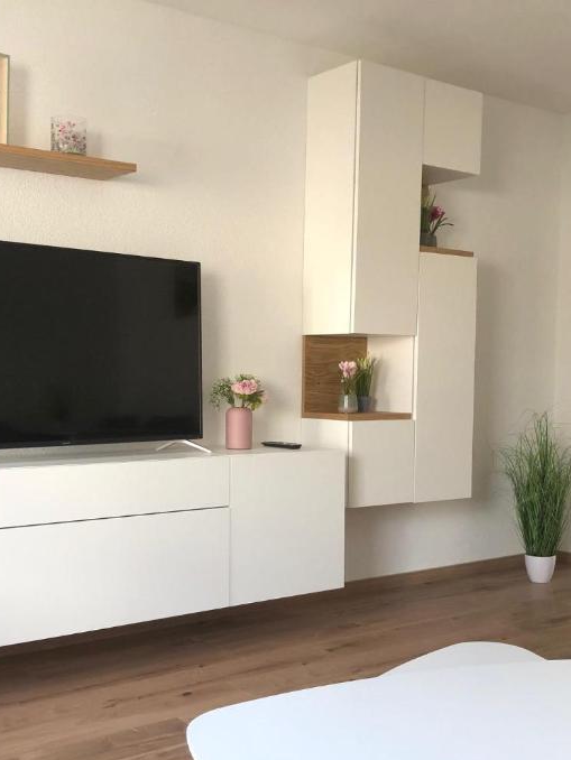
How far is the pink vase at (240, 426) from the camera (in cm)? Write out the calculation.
Opposite edges: (238, 407), (238, 450)
Physical size ≈ 16.9 cm
Size in the image = 450 − 407 = 43 px
Focal length ≈ 960 px
Depth = focal length × physical size ÷ size in the image = 960 × 16.9 ÷ 43 = 377.3 cm
